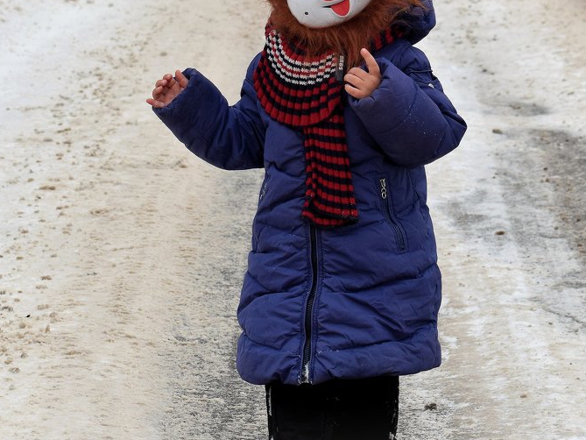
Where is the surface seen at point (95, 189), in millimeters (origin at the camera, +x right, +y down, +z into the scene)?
(-1049, -162, 6111)

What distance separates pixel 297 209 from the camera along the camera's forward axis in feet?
10.1

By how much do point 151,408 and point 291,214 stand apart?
1225 millimetres

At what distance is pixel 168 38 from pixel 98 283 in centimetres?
454

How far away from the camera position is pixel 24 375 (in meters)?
4.12

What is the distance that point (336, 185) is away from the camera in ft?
9.87

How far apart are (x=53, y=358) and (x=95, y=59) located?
4.81 meters

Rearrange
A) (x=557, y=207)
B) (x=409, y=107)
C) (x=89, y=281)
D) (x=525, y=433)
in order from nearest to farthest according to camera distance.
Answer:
1. (x=409, y=107)
2. (x=525, y=433)
3. (x=89, y=281)
4. (x=557, y=207)

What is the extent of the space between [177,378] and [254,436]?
511 mm

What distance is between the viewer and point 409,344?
3.05 metres

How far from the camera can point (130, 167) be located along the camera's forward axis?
253 inches

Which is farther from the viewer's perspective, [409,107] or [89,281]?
[89,281]

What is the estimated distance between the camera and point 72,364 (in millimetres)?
4234

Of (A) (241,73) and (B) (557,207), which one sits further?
(A) (241,73)

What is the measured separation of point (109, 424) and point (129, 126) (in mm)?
3539

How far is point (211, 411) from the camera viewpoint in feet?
13.2

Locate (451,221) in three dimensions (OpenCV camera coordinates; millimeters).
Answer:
(823, 7, 5892)

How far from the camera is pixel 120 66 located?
8462mm

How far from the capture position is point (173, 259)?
5343 mm

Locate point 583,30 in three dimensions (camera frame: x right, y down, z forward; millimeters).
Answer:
(2400, -1564, 9282)

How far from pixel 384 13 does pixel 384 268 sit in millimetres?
695

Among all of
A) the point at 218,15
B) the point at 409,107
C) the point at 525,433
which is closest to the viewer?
the point at 409,107

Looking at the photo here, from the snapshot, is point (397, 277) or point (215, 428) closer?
point (397, 277)
